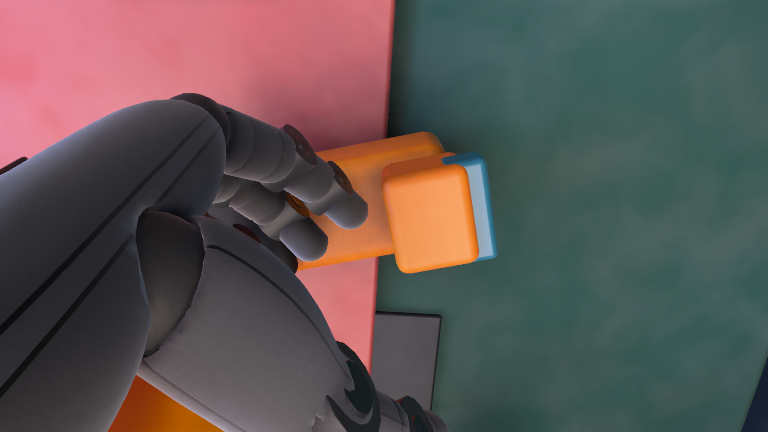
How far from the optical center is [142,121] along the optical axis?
0.102 meters

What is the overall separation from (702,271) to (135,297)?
316mm

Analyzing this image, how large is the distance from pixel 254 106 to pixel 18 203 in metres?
0.200

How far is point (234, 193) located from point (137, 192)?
99mm

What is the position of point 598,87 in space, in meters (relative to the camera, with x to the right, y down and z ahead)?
(0.111, -0.067, 0.263)

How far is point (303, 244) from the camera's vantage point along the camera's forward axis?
0.204 meters

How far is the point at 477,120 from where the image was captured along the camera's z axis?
0.881 feet

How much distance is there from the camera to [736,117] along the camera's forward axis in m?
0.268

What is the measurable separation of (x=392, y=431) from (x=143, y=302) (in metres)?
0.070

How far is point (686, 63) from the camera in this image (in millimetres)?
259

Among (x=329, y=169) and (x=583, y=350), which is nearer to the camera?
(x=329, y=169)

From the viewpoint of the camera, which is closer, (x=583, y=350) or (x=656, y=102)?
(x=656, y=102)

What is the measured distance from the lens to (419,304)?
0.996ft

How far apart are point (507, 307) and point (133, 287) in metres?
0.260

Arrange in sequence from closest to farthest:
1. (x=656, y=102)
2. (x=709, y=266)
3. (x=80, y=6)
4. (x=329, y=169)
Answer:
(x=329, y=169) < (x=80, y=6) < (x=656, y=102) < (x=709, y=266)

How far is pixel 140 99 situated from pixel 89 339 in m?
0.228

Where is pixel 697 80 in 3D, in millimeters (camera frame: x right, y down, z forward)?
(162, -70, 262)

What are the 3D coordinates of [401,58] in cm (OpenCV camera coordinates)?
(0.9, -8.0, 25.8)

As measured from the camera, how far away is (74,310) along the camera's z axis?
0.062 metres

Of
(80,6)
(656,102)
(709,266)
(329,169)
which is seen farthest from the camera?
(709,266)

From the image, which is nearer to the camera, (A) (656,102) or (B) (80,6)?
(B) (80,6)

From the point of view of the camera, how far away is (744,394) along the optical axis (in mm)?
324

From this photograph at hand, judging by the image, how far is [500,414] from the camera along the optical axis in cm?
32.9
